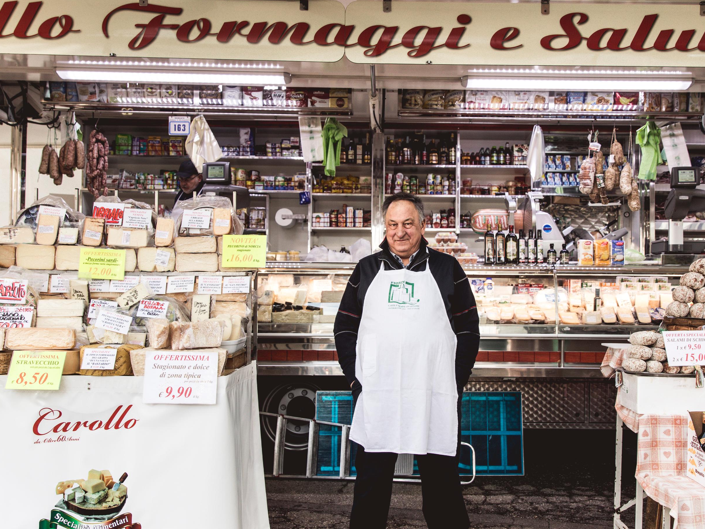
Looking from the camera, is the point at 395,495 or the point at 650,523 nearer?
the point at 650,523

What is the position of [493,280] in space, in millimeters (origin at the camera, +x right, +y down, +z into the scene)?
(1107, 124, 4811)

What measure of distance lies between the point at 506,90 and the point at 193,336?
400 centimetres

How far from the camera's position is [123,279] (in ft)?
10.2

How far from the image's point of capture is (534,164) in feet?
21.1

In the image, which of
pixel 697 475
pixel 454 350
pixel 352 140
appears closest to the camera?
pixel 697 475

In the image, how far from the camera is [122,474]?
8.76 feet

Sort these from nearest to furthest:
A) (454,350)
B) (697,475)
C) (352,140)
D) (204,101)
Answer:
(697,475)
(454,350)
(204,101)
(352,140)

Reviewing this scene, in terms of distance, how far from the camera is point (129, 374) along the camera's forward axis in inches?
110

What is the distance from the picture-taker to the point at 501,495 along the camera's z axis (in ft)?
13.0

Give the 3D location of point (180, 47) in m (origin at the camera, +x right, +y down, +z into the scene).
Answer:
(-0.97, -1.24, 3.69)

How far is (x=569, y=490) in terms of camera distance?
13.3 ft

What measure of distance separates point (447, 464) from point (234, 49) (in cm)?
256

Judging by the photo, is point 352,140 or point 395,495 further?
point 352,140

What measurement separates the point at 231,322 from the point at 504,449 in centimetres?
236

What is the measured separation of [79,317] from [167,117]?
17.1 feet

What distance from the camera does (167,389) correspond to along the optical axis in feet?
8.73

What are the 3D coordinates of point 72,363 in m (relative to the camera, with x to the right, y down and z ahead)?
(-1.18, 0.42, 2.75)

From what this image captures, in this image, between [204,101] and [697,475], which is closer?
[697,475]

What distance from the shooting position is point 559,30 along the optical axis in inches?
141

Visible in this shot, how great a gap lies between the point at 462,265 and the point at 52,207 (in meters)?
2.94

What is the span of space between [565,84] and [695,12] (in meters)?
1.00

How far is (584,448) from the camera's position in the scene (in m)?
4.98
